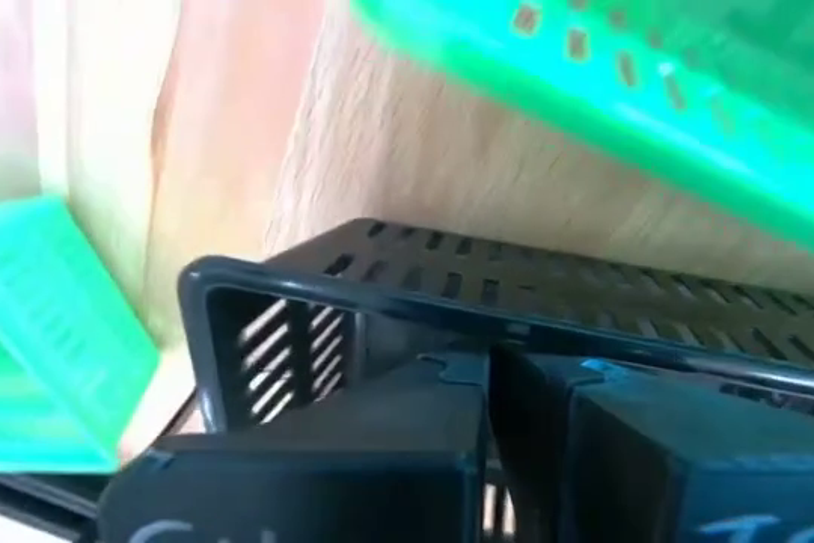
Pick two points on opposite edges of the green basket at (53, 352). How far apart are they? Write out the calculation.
True size: about 10.8 cm
Edge pixels: (55, 198), (55, 471)
Apparent size = 471 - 198 = 273 px
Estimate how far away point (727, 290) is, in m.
0.138
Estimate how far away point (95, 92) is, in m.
0.176
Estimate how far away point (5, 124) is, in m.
0.186
